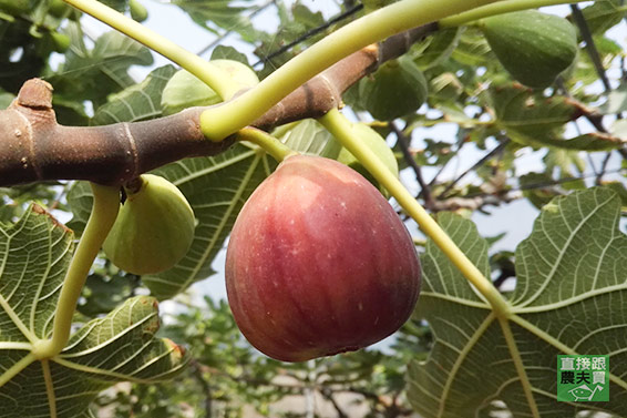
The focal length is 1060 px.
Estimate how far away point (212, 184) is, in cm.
44.9
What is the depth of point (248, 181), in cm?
44.9
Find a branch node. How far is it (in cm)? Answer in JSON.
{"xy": [36, 95], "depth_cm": 27.4}
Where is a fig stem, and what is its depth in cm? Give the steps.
Location: (412, 209)
Edge pixels: (328, 113), (507, 315)
Span in pixels = sqrt((507 - 328)**2 + (315 - 113)**2) = 270 px
True span ~ 8.7 cm
Distance = focal length * true span / span in pixels = 1060 * 8.7 / 270 = 34.2 cm
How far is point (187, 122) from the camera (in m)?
0.29
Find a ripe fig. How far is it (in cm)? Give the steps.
Location: (319, 262)
Edge pixels: (312, 157), (324, 355)
Span in pixels = sqrt((324 - 312)**2 + (355 - 157)**2) = 198 px
True span ~ 5.4 cm
Distance = focal length * true span / span in pixels = 1060 * 5.4 / 198 = 28.9 cm
